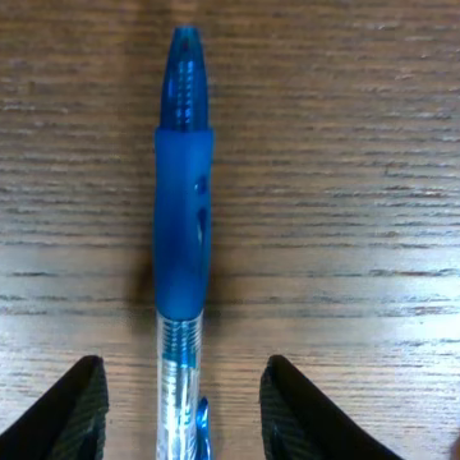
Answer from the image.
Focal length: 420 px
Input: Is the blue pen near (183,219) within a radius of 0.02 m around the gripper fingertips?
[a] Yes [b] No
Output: b
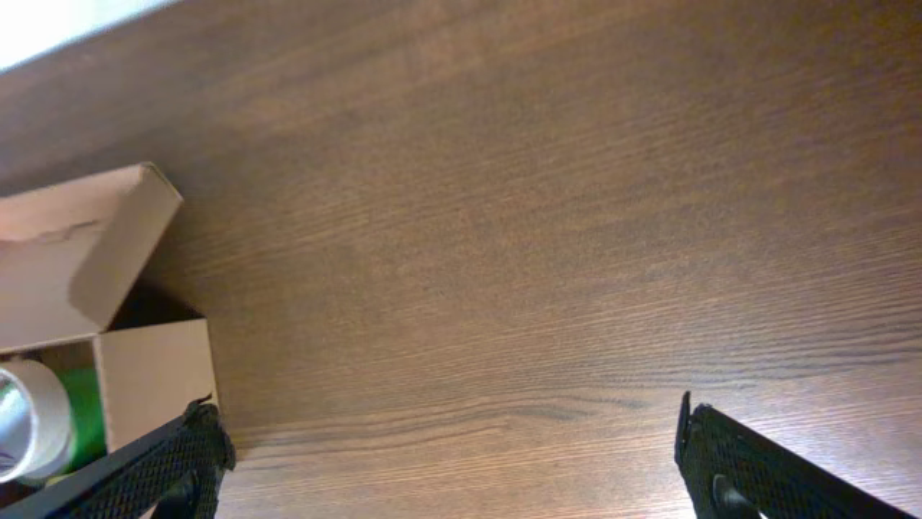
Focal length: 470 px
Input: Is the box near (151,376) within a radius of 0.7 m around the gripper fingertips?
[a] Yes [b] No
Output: a
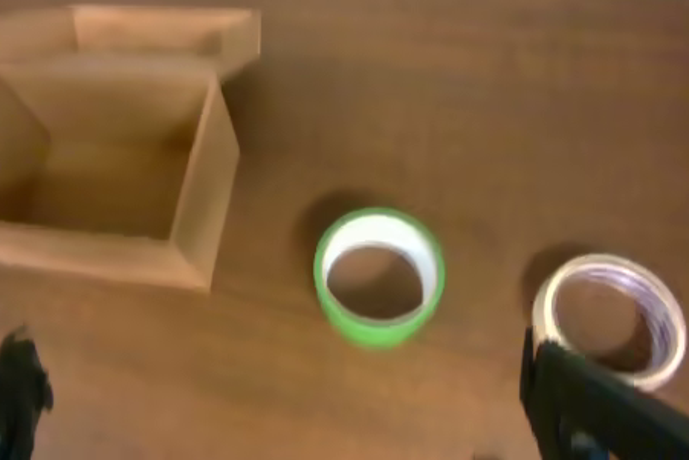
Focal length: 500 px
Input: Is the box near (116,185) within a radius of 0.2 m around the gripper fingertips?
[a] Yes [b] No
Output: b
